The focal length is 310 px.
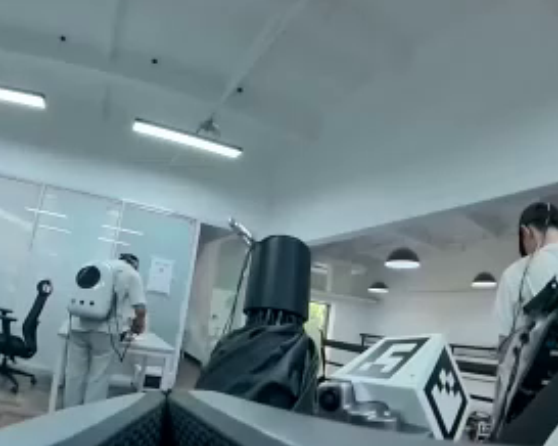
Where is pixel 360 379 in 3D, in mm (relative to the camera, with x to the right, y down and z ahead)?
(63, 107, 213)

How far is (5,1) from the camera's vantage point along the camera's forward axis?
1.96 meters

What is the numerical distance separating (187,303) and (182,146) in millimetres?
2307

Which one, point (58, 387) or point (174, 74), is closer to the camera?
point (58, 387)

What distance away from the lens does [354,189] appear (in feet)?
12.43

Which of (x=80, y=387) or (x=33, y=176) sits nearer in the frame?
(x=80, y=387)

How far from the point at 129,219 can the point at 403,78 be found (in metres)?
3.70

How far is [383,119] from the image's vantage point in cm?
355.3

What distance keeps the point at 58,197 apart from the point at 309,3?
11.857 ft

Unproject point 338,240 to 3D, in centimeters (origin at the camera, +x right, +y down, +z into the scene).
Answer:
(73.5, 21.1, 402.2)

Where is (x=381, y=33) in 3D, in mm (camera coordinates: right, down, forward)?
(1078, -1781, 2901)

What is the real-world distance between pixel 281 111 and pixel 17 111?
3.66 meters

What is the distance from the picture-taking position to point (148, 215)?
13.026ft

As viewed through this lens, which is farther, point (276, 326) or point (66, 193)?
point (66, 193)

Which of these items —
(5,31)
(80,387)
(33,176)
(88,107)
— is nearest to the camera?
(80,387)

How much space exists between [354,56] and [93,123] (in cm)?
342.7

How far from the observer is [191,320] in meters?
4.51

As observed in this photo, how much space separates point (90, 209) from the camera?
11.526 feet

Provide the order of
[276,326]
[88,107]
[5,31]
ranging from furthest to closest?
[88,107]
[5,31]
[276,326]

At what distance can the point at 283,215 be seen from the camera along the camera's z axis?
4.76 m

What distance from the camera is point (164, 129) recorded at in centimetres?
298.8

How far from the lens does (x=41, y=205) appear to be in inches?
123.26

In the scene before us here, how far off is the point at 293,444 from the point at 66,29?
3.96m
